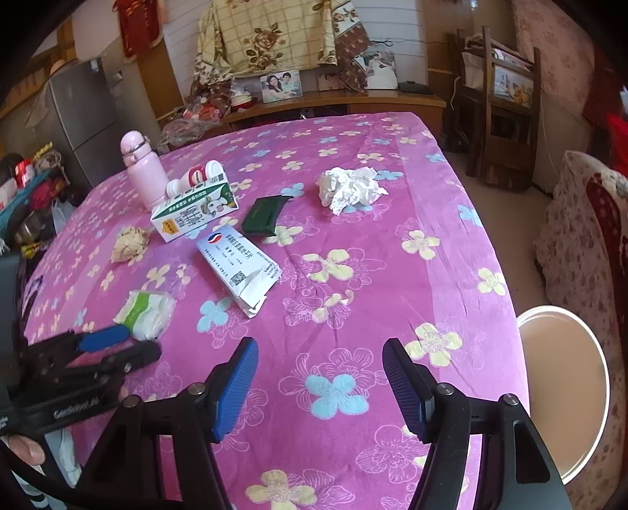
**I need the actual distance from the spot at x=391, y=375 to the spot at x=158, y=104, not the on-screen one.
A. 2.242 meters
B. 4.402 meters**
A. 2.242 meters

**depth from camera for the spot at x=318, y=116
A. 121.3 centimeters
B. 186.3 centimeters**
A. 121.3 centimeters

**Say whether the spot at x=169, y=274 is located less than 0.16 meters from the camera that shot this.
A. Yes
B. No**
B. No

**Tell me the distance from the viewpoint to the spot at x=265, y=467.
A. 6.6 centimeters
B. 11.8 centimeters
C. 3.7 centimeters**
B. 11.8 centimeters

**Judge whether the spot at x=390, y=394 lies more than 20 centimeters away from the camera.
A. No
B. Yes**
A. No

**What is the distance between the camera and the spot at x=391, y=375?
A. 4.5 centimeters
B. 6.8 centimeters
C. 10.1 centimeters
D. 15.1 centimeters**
C. 10.1 centimeters

